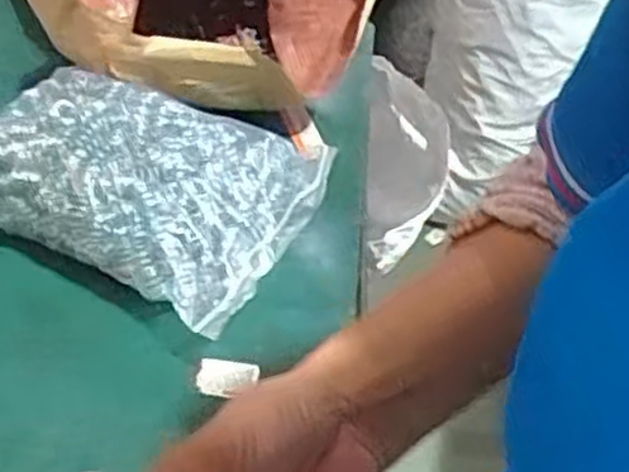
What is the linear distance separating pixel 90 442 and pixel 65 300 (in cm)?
11.9

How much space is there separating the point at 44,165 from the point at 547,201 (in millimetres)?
392

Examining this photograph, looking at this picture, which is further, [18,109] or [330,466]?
[18,109]

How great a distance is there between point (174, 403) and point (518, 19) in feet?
3.631

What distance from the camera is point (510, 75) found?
64.63 inches

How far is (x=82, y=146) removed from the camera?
2.129 ft

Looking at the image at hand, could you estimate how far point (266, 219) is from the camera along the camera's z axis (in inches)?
27.67

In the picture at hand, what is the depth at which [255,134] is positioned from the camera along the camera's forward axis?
72.0 cm

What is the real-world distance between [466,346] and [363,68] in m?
0.664

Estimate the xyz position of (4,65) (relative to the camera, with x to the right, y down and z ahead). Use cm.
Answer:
(-28.6, -15.8, 84.2)

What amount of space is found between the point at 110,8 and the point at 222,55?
0.303 ft

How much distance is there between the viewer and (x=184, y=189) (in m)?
0.662

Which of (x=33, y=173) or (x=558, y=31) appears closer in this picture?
(x=33, y=173)

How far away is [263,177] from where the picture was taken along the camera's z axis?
0.712 m

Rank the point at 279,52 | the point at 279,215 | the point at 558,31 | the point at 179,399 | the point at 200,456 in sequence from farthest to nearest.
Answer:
the point at 558,31 > the point at 279,52 > the point at 279,215 > the point at 179,399 > the point at 200,456

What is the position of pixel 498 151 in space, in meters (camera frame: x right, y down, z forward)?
(0.352, -0.162, 1.718)

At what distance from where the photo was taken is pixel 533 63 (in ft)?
5.267

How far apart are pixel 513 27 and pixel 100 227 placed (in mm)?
1082

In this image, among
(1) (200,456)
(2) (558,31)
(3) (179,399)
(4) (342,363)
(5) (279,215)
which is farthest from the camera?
(2) (558,31)

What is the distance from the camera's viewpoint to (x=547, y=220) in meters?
0.369

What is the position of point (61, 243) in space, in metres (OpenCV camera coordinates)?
(-0.182, 0.005, 0.659)

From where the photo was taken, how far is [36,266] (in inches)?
26.71

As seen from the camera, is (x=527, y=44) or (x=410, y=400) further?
(x=527, y=44)
